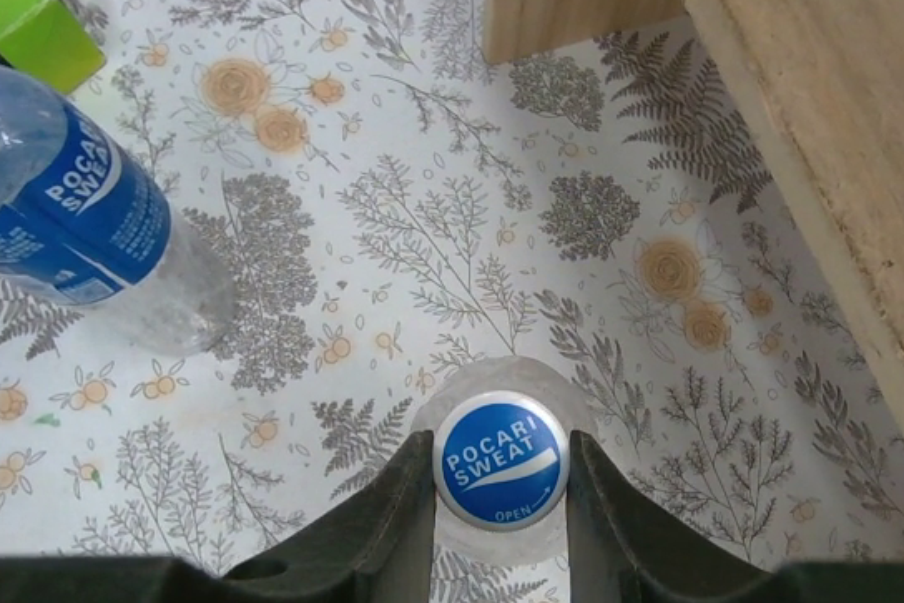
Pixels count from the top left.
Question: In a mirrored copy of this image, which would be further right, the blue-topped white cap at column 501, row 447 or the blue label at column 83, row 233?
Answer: the blue label

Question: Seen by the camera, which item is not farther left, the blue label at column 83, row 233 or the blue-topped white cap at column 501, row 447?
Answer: the blue-topped white cap

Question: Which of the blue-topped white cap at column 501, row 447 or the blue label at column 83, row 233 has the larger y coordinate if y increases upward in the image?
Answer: the blue label

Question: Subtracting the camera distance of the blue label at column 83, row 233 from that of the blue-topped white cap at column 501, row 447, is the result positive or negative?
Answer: negative

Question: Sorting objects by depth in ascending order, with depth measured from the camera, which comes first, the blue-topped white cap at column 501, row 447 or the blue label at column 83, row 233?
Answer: the blue-topped white cap

